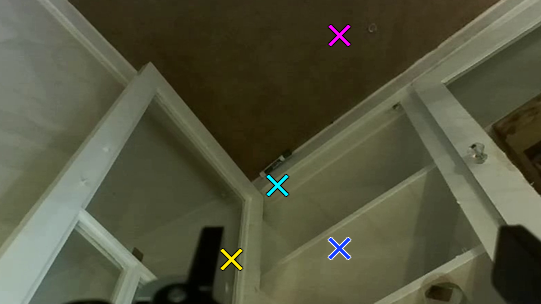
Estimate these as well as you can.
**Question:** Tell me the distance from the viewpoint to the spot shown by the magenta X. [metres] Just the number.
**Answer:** 1.30

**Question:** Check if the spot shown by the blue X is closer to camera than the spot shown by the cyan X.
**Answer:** Yes

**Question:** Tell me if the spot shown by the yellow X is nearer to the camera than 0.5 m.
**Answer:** No

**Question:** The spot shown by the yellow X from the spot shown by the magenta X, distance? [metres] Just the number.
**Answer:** 0.63

